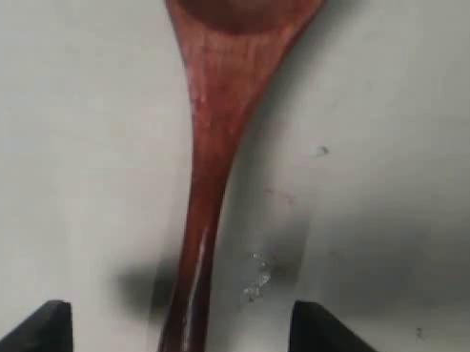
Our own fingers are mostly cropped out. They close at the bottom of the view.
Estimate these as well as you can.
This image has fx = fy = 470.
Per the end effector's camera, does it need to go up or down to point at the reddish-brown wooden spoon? Up.
